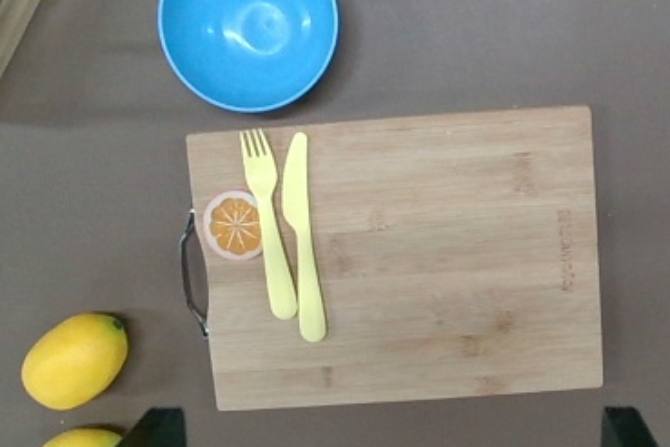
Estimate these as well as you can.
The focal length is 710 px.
The forward offset of the cutting board @ (x=456, y=220) from the gripper's fingertips along the gripper's pointing direction is 40.9 centimetres.
The lateral correction needed for the cutting board @ (x=456, y=220) is to the right.
Along where the gripper points, the separation between its tips and the orange @ (x=229, y=217) is 40.6 centimetres.
To line up with the orange @ (x=229, y=217), the gripper must shift left.
